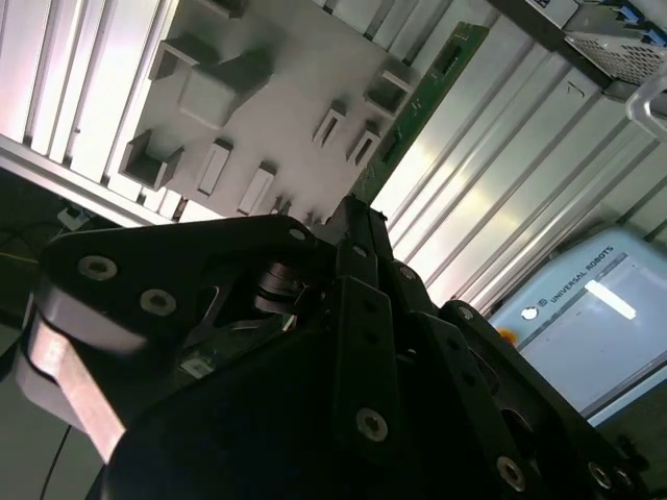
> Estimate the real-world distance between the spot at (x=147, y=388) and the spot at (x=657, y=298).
0.533 meters or so.
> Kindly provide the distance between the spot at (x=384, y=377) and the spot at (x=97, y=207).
That's roughly 0.455 meters.
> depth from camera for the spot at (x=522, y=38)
0.343 meters from the camera.
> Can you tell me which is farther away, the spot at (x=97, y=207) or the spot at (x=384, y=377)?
It would be the spot at (x=97, y=207).
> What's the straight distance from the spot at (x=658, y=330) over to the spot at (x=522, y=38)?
Somewhere around 0.368 meters.
